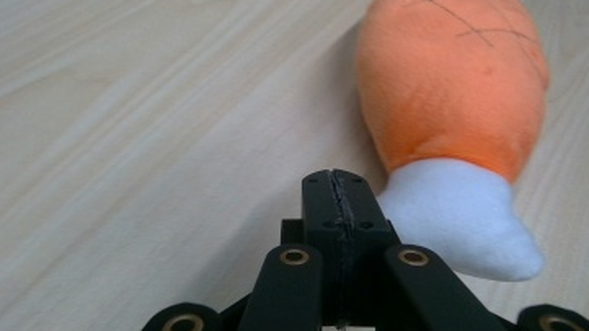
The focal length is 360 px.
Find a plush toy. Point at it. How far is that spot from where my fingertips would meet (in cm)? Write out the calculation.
Where the fingertips would meet: pixel (330, 201), depth ≈ 11.4 cm
Plush toy: pixel (452, 69), depth ≈ 12.2 cm
Forward = object depth - fingertip depth = 12.2 - 11.4 = 0.8 cm
Right of the fingertips ≈ 4.3 cm
Down from the fingertips ≈ -4.5 cm
Straight-line distance = sqrt(forward^2 + right^2 + down^2) = sqrt(0.8^2 + 4.3^2 + (-4.5)^2) = 6.3 cm
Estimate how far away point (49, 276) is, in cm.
11.7
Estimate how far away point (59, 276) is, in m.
0.117
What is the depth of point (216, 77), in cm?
16.5
